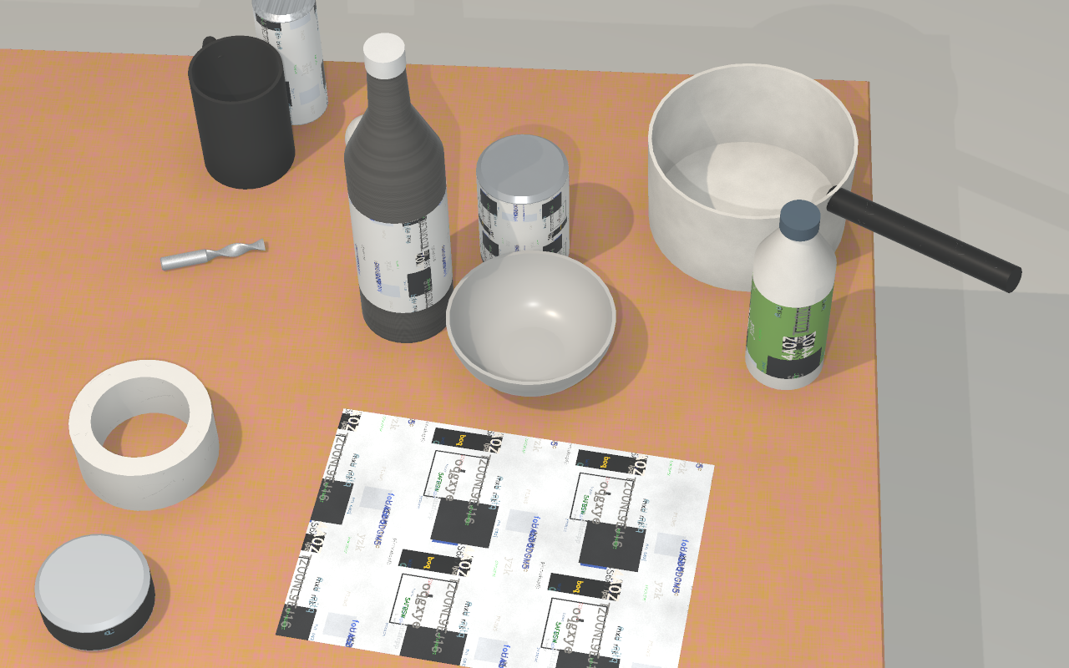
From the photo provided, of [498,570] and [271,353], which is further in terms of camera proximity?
[271,353]

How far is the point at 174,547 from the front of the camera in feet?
5.92

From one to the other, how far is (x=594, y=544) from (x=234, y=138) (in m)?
0.47

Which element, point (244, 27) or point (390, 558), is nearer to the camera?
point (390, 558)

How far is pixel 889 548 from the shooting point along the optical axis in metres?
2.63

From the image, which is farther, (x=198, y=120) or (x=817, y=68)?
(x=817, y=68)

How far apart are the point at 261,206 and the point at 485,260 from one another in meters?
0.20

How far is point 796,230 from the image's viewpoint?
175.5 centimetres

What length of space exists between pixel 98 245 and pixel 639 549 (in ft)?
1.77

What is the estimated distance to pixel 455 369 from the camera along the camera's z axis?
6.245 feet

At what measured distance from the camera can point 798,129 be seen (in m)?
2.01

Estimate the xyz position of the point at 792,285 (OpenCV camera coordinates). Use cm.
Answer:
(19.4, -3.6, 178.5)

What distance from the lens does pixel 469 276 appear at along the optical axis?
74.64 inches

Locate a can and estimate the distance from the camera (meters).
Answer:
(523, 197), 1.869 meters

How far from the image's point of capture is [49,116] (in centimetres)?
207.9

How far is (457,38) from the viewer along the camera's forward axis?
3120 millimetres

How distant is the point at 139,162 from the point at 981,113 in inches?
52.91

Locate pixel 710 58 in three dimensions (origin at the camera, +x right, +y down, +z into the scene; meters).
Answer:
(0.229, -0.360, 3.091)
